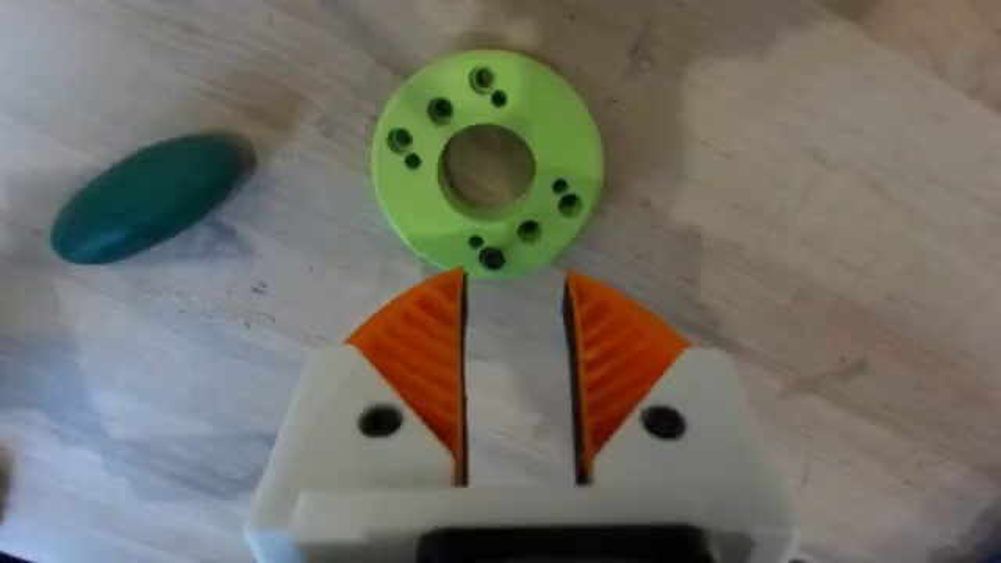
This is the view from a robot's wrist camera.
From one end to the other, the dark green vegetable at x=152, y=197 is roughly eighty-seven millimetres.
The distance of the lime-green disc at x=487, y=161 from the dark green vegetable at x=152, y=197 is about one hundred twenty-eight millimetres.
